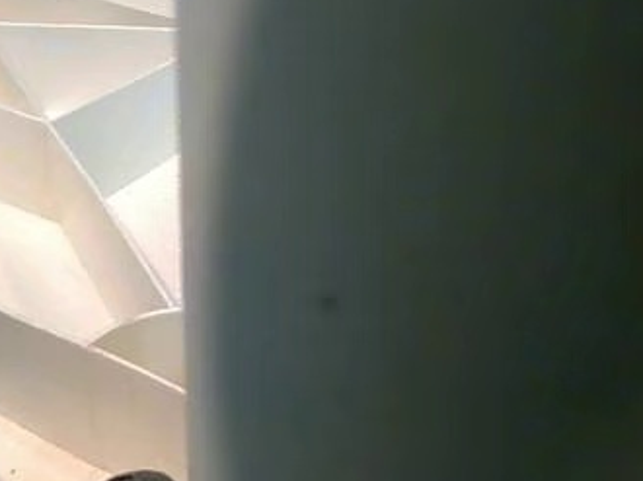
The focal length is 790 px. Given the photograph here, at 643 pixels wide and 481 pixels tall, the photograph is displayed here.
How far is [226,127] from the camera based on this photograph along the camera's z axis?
6.9 cm

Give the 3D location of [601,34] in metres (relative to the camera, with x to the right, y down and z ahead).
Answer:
(0.015, -0.011, 0.046)

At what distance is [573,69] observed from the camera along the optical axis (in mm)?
46

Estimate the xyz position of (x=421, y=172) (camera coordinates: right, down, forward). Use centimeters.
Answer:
(0.6, -0.4, 4.9)

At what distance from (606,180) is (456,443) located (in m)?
0.019

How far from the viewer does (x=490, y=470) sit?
5.3 centimetres

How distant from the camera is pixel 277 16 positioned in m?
0.070

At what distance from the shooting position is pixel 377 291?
0.049 meters

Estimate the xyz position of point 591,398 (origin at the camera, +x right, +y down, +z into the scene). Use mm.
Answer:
(17, 10, 51)

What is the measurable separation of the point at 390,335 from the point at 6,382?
126mm

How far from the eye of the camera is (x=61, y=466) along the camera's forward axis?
148mm

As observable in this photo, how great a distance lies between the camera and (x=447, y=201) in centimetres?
4.9

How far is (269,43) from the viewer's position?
0.221 ft

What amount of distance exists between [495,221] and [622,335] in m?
0.011

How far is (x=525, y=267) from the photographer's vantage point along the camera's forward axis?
49 millimetres
